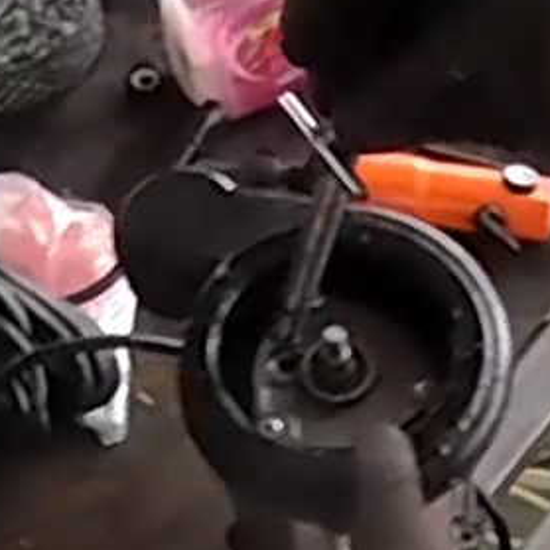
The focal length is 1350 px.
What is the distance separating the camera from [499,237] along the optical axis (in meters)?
0.755

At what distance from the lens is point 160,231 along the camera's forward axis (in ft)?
1.739

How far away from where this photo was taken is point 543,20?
35.3 centimetres

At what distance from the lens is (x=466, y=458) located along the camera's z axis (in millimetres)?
464

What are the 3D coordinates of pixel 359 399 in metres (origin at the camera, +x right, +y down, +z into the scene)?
(0.031, 0.045, 0.489)

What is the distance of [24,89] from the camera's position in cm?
82.1

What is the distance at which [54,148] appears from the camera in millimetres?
802

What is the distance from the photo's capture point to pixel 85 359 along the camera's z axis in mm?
657

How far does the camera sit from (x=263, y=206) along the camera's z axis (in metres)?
0.527

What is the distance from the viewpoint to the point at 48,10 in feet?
2.792
